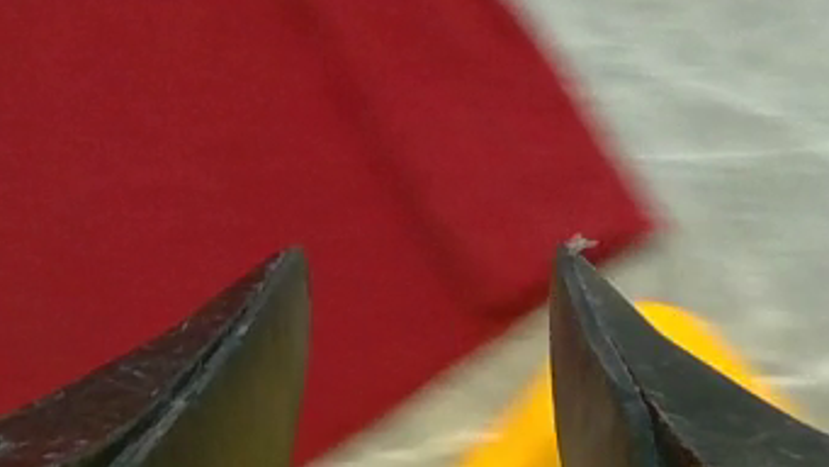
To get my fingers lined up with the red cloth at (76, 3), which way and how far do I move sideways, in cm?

left 11.2 cm

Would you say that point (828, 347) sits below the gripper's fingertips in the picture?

yes

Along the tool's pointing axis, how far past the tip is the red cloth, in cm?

13.8 cm

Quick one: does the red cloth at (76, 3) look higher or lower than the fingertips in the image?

higher

